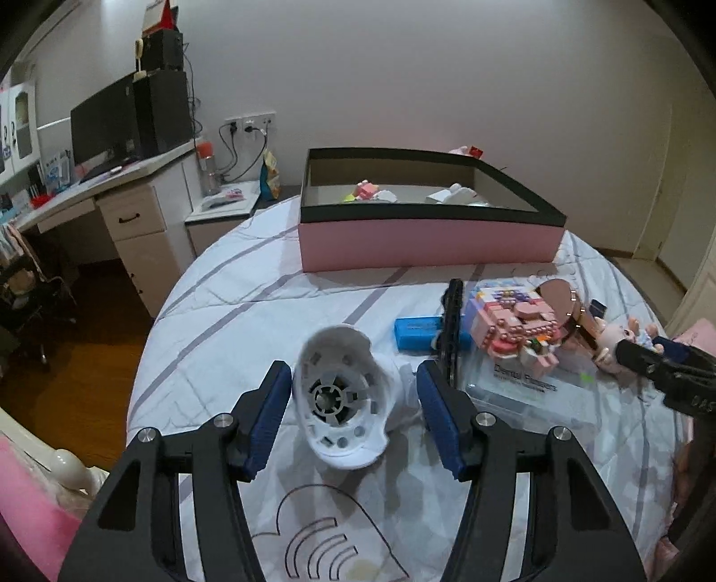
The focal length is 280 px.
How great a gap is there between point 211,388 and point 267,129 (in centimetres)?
128.5

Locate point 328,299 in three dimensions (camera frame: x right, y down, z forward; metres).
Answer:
(-0.017, 0.004, 0.199)

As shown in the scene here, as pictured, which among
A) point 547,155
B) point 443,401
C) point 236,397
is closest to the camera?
point 443,401

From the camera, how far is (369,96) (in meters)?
1.018

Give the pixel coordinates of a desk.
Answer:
[102,197]

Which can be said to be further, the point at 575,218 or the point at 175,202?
the point at 575,218

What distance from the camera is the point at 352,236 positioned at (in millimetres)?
212

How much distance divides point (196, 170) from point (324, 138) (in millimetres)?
608

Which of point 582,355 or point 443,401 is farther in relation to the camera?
point 582,355

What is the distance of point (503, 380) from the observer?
11.3 cm

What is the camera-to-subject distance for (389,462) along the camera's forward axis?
0.113 m

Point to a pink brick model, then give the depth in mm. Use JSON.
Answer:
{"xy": [515, 323], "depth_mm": 114}

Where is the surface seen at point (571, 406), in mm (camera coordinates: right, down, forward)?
(111, 56, 97)

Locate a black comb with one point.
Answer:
[450,327]

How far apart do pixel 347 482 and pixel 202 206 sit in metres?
1.204

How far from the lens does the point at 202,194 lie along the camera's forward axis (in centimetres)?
108.6

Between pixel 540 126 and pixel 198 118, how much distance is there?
1.843 meters

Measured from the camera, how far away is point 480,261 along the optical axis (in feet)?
0.790

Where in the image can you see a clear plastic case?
[529,394]

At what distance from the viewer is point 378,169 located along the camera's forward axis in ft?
1.264

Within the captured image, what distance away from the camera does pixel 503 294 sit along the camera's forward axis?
13.2cm
